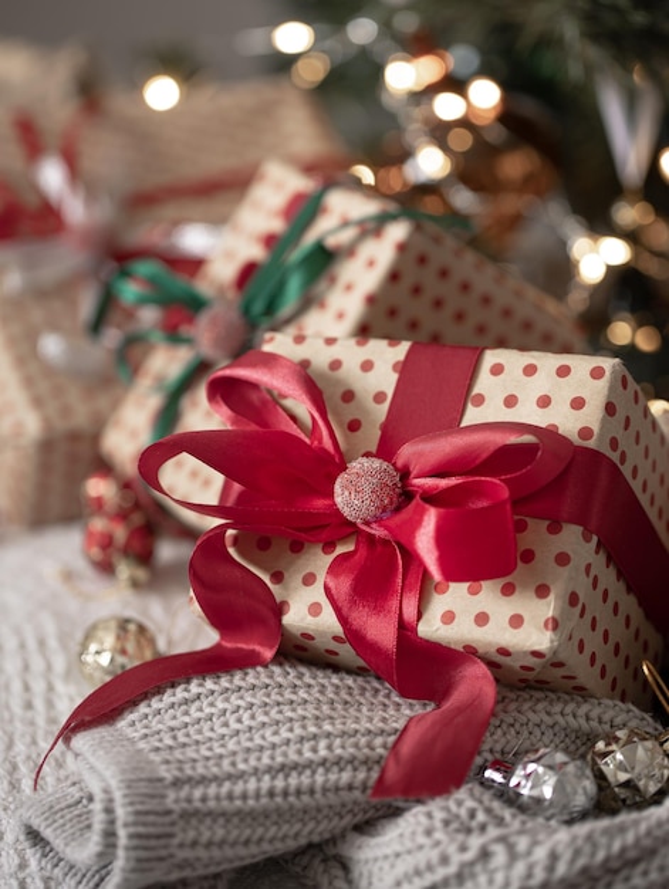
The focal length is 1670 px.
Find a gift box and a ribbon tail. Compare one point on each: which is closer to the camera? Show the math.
Gift box: pixel (340, 297), depth ≈ 70.7 cm
Ribbon tail: pixel (230, 652), depth ≈ 59.6 cm
Depths: 59.6 < 70.7
Closer: ribbon tail
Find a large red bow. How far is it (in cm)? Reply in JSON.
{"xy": [382, 548], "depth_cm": 58.2}
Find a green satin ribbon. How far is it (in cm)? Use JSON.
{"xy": [254, 300], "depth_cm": 73.8}
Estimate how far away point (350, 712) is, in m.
0.573
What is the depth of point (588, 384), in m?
0.572
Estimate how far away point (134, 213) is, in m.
0.904
